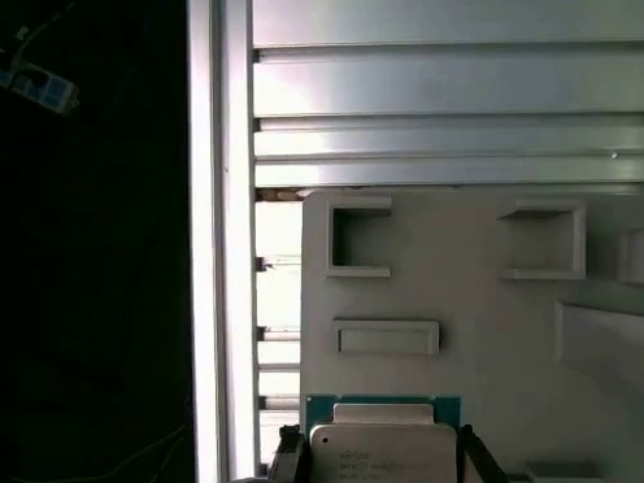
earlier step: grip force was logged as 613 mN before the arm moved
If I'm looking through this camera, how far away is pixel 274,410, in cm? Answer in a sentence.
Its depth is about 29.3 centimeters.
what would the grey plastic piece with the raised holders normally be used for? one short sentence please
it's used to hold parts in place.
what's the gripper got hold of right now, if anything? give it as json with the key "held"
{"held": "computer processor chip with a metal lid"}
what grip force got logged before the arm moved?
613 mN
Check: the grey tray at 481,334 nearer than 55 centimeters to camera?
Yes
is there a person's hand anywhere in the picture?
no, there isn't one
